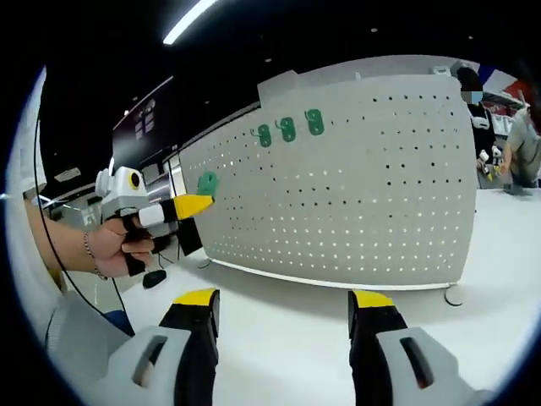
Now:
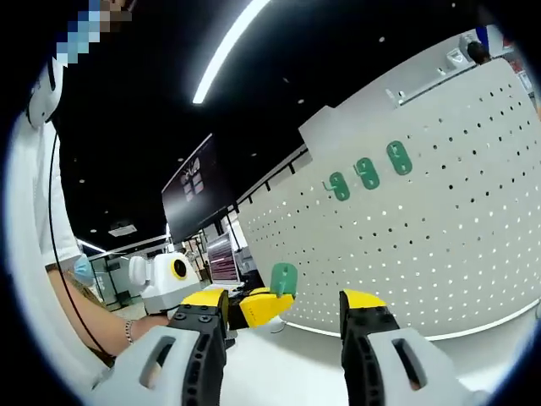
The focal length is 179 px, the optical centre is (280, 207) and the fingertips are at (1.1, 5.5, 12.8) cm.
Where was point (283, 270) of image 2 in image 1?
[208, 178]
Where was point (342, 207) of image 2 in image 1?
[264, 152]
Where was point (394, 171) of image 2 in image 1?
[308, 131]
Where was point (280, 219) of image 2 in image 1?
[214, 158]
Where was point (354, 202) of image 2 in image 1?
[274, 149]
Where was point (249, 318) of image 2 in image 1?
[179, 210]
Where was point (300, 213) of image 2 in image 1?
[231, 154]
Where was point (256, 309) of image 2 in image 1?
[185, 204]
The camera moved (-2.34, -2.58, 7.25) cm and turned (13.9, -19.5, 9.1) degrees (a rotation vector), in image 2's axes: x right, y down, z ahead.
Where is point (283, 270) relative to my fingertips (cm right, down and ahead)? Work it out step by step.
Same point in image 1: (208, 178)
Lens distortion: too large to triangulate
Estimated depth ≈ 16.5 cm
Right of the camera ≈ 0.3 cm
Down from the camera ≈ 6.0 cm
Offset = (right, down, depth) - fingertips = (0.3, 6.0, 16.5) - (1.1, 5.5, 12.8) = (-0.8, 0.5, 3.7) cm
Between the fingers? no
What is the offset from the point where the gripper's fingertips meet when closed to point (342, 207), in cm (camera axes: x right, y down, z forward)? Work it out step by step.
Same point in image 1: (264, 152)
Lens distortion: too large to triangulate
Estimated depth ≈ 26.7 cm
Right of the camera ≈ 9.7 cm
Down from the camera ≈ 0.0 cm
Offset = (right, down, depth) - fingertips = (9.7, 0.0, 26.7) - (1.1, 5.5, 12.8) = (8.6, -5.5, 13.9) cm
Between the fingers? no
